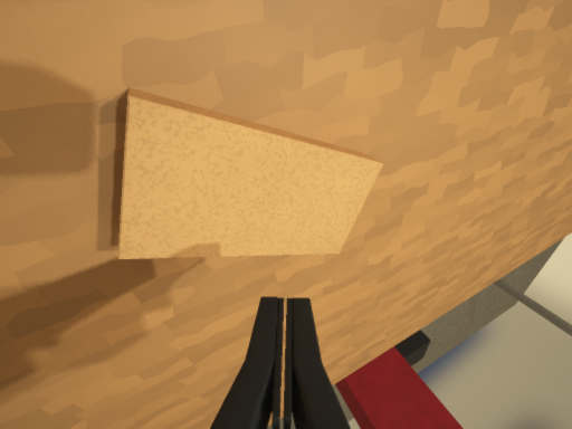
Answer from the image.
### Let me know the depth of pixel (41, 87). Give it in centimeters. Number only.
11.0

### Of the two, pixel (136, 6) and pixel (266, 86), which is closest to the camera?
pixel (136, 6)

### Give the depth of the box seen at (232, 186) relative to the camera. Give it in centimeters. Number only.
14.4

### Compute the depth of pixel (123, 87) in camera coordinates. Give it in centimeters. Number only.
12.2

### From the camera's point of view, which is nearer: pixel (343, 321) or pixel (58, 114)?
pixel (58, 114)

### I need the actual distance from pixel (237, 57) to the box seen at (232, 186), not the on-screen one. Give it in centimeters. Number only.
6.9

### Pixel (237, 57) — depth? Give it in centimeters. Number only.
13.7

